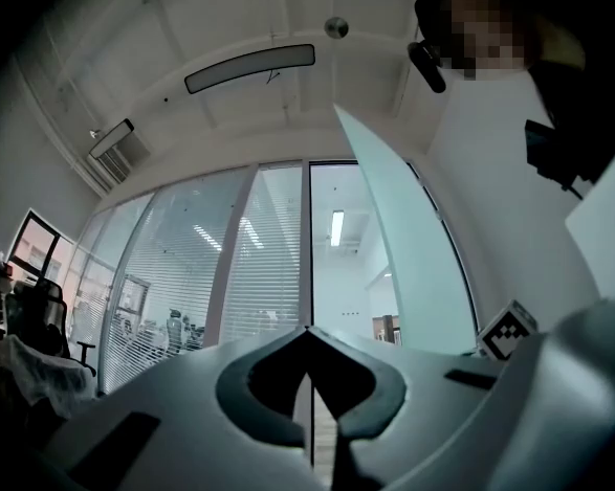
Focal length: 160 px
(1) How far is the surface at (216, 295) from where the picture was taken, in inches? No need to be exact.
Solution: 29 inches.
(2) Please tell me whether the surface at (244, 138) or the surface at (358, 262) is farther from the camera.
Solution: The surface at (358, 262).
(3) Between the surface at (232, 331) and the surface at (391, 143), how much farther out is the latter, in inches? No need to be exact.
Solution: 27 inches.
